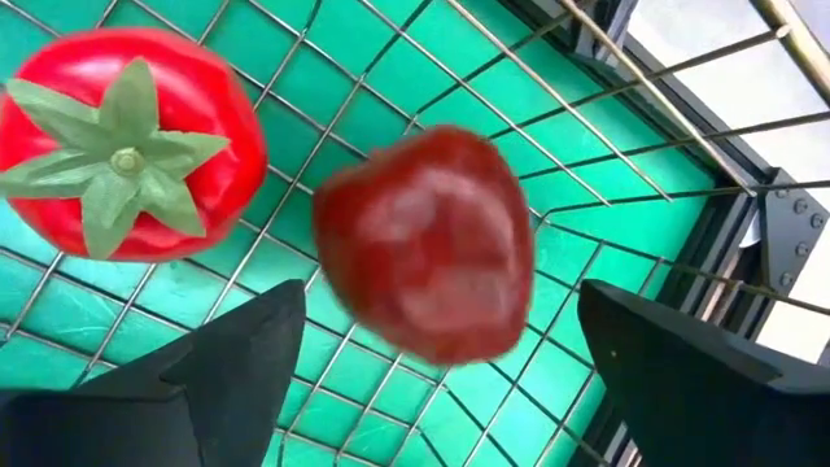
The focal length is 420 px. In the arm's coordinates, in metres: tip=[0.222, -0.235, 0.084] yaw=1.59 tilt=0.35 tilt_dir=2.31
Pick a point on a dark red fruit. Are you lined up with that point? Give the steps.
Dark red fruit: at (427, 261)
Going straight down, the gripper lands at: (428, 281)
Error right in the image ≈ -0.001 m
Error up in the image ≈ 0.007 m
Image right, in the arm's axes = (cos(yaw), sin(yaw)) = (cos(1.59), sin(1.59)) = (-0.019, 1.000)
Image up, in the arm's axes = (-sin(yaw), cos(yaw)) = (-1.000, -0.019)
Move = error right * image right + error up * image up = -0.001 * (-0.019, 1.000) + 0.007 * (-1.000, -0.019) = (-0.007, -0.001) m
Goal = tip + move = (0.222, -0.235) + (-0.007, -0.001) = (0.215, -0.236) m
Length of the move = sqrt((-0.007)^2 + (-0.001)^2) = 0.007 m
Lined up (within 0.02 m)? 0.007 < 0.02, so yes
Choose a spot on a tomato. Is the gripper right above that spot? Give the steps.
Tomato: at (123, 144)
Going straight down, the gripper lands at: (428, 281)
Error right in the image ≈ -0.080 m
Error up in the image ≈ 0.041 m
Image right, in the arm's axes = (cos(yaw), sin(yaw)) = (cos(1.59), sin(1.59)) = (-0.019, 1.000)
Image up, in the arm's axes = (-sin(yaw), cos(yaw)) = (-1.000, -0.019)
Move = error right * image right + error up * image up = -0.080 * (-0.019, 1.000) + 0.041 * (-1.000, -0.019) = (-0.039, -0.081) m
Goal = tip + move = (0.222, -0.235) + (-0.039, -0.081) = (0.183, -0.316) m
Length of the move = sqrt((-0.039)^2 + (-0.081)^2) = 0.090 m
Lined up (within 0.02 m)? 0.090 >= 0.02, so no
